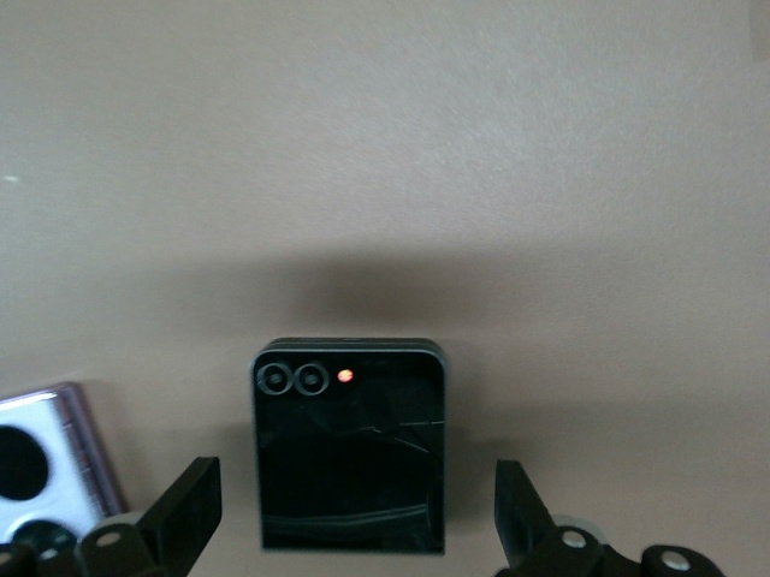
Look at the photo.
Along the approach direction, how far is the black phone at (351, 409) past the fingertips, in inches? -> 0.3in.
